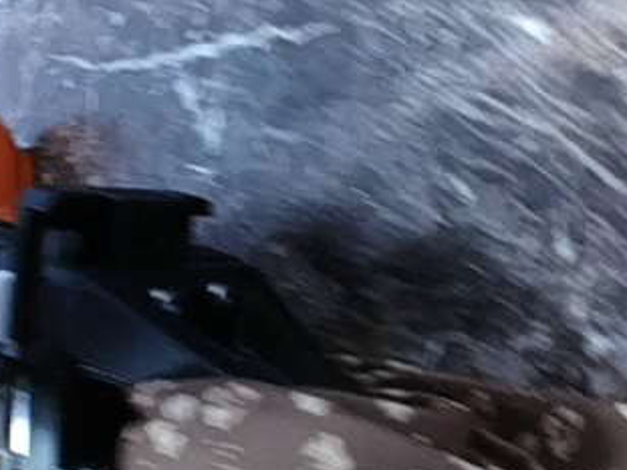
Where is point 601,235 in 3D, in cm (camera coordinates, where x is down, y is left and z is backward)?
(0.0, -5.8, -13.0)

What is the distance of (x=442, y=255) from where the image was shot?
6.43 inches

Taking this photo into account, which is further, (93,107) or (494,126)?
(93,107)

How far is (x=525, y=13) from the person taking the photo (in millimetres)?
146

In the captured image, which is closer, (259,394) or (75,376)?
(259,394)

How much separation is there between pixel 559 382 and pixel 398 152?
7.2 centimetres

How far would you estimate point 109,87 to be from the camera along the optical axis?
32.9cm

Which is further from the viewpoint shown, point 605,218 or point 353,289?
point 353,289

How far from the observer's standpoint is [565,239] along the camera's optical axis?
13.7 centimetres

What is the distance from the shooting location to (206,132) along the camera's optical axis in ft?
0.823

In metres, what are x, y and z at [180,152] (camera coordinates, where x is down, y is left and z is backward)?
(-0.032, 0.052, -0.267)

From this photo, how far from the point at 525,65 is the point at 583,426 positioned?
0.079 m

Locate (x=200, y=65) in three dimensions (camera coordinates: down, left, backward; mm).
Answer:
(-65, 44, -259)

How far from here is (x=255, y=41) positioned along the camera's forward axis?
23.0cm

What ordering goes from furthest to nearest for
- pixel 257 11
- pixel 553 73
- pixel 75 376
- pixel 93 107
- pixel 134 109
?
pixel 93 107
pixel 134 109
pixel 257 11
pixel 75 376
pixel 553 73

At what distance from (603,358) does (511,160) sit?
0.157ft

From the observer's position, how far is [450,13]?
0.536ft

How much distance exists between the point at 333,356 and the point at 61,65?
29.4 cm

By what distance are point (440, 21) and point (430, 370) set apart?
0.285ft

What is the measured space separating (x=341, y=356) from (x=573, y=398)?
74mm

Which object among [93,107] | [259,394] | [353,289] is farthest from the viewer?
[93,107]

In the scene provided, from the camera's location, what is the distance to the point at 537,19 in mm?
143

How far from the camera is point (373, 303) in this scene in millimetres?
181
